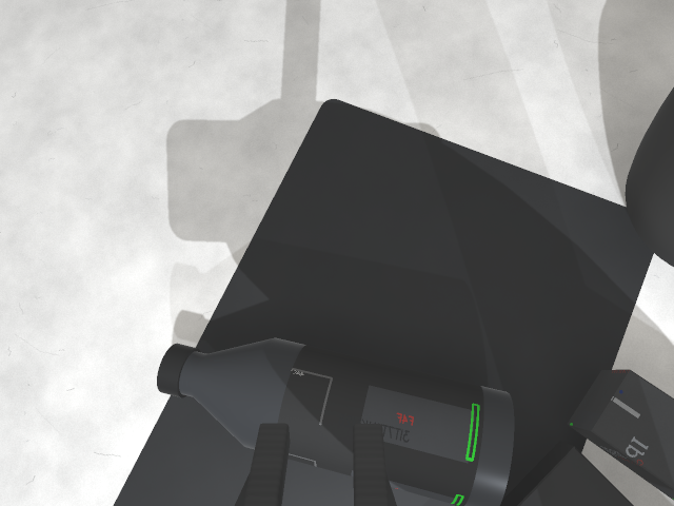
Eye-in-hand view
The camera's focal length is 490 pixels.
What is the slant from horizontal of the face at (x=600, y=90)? ~0 deg
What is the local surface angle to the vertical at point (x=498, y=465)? ~83 deg
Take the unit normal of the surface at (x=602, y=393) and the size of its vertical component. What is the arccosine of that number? ~90 deg
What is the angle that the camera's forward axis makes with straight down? ~15 deg
